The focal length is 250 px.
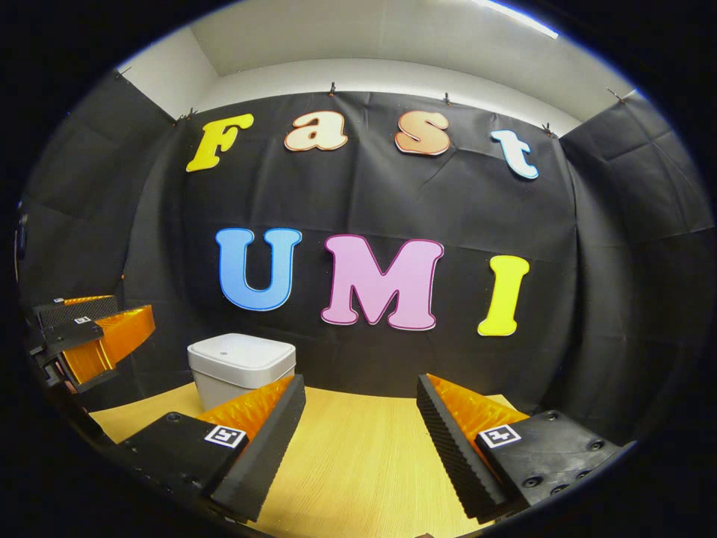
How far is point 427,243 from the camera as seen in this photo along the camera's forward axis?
27.27 inches

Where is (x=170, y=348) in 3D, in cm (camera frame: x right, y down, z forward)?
(-76.9, 36.5, 70.0)

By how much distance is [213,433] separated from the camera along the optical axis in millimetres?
56

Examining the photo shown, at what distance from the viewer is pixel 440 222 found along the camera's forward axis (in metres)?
0.697

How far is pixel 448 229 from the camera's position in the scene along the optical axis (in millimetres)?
693

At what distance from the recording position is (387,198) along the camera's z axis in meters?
0.713

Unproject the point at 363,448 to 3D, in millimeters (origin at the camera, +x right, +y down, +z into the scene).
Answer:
(15, 513, 440)

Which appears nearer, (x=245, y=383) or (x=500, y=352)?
(x=245, y=383)

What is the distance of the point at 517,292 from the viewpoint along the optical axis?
0.671 metres

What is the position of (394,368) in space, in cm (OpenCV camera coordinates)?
(12.3, 37.9, 73.2)

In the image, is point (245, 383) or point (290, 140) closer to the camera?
point (245, 383)

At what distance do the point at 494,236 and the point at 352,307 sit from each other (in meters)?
0.525

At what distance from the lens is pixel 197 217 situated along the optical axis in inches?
28.70

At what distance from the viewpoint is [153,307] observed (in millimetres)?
645

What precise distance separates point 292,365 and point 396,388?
0.437 metres

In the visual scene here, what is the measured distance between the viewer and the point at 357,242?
714 millimetres

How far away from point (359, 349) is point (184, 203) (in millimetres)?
907

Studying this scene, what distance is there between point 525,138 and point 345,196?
2.835 ft

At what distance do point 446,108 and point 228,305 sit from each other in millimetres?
1235

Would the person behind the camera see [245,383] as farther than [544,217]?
No

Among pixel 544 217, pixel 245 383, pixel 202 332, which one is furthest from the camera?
pixel 202 332

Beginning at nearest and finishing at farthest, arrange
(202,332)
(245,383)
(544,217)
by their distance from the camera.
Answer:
(245,383) < (544,217) < (202,332)

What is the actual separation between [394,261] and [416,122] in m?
0.617
